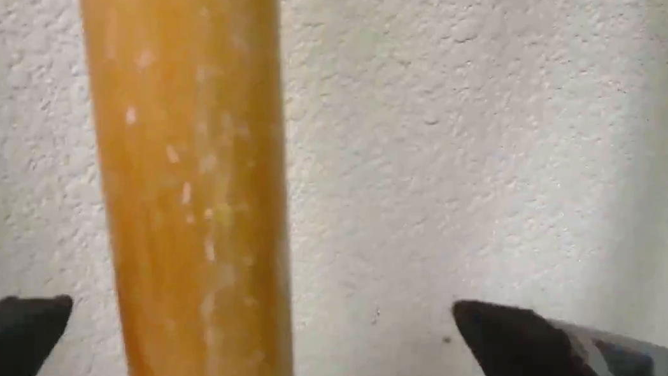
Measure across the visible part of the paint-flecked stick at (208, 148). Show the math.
Real size ≈ 2.0 cm
Endpoints: (98, 154), (284, 145)
Size in the image = √((284 − 98)² + (154 − 145)²) = 186 px
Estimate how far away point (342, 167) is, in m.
0.205
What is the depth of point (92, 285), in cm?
19.8
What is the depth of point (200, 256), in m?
0.065
